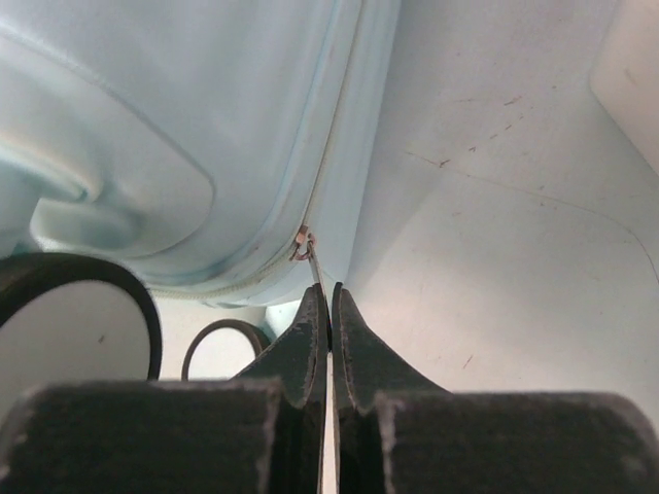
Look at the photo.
Is it the case that pixel <87, 62> is closer to the camera than pixel <438, 348>?
=> Yes
Which has the larger depth value, pixel <62, 276> or pixel <507, 281>?
=> Pixel <507, 281>
Say which is nearer to the lens: pixel <290, 192> or pixel <425, 251>.
=> Pixel <290, 192>
What's the distance from my viewpoint to pixel <634, 275>?
=> Around 23.7 cm
